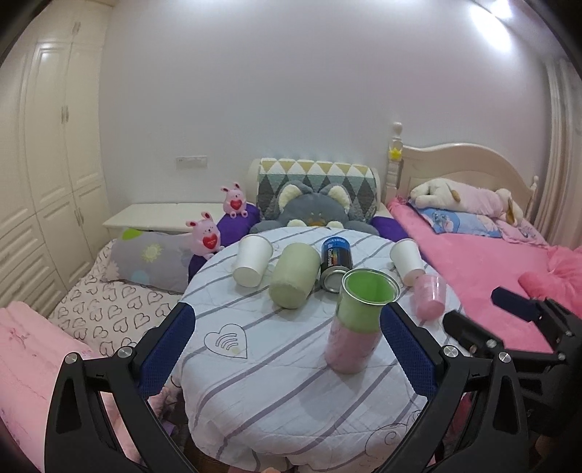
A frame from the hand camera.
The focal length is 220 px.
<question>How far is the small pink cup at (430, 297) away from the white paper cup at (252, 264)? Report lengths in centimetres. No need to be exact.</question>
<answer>31 centimetres</answer>
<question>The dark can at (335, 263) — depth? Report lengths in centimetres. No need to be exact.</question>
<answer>38 centimetres</answer>
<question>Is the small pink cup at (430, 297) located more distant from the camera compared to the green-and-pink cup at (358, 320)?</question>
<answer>yes</answer>
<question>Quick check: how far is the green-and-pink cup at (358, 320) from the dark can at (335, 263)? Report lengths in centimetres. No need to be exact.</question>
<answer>18 centimetres</answer>
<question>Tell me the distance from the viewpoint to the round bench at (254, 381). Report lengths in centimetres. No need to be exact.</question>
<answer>24 centimetres</answer>
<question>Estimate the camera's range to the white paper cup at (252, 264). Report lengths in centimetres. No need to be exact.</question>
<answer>39 centimetres</answer>
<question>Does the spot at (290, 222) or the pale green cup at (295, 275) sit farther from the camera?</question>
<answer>the spot at (290, 222)</answer>
